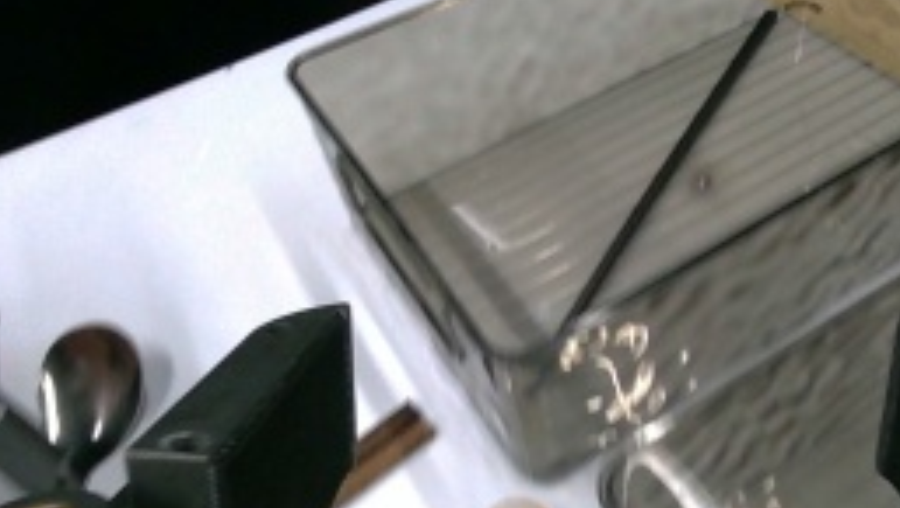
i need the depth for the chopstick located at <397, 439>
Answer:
It's roughly 25.4 centimeters from the lens.
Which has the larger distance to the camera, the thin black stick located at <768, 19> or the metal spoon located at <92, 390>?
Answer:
The thin black stick is more distant.
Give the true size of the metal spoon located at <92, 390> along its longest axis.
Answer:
5.0 centimeters.
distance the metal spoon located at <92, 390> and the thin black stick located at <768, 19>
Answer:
I'd say 33.8 centimeters.
